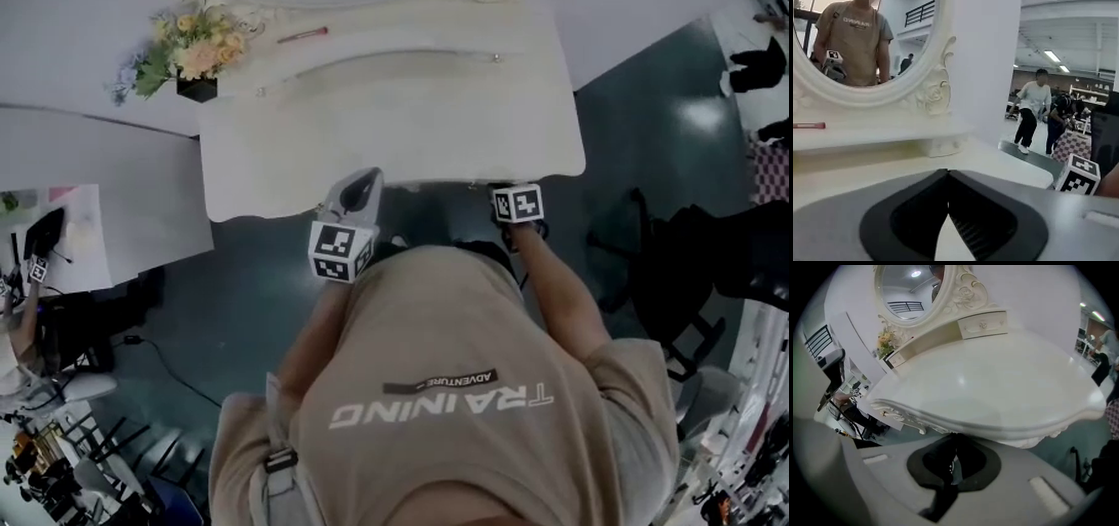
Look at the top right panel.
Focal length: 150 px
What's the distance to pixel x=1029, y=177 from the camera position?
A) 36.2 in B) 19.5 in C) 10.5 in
B
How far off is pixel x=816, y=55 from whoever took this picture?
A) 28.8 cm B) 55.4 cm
A
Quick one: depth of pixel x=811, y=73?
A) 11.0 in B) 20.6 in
A
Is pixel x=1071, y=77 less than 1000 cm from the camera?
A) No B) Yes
B
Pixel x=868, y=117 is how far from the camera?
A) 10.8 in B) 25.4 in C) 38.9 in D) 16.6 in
D
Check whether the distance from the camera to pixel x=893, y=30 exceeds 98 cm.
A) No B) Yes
A
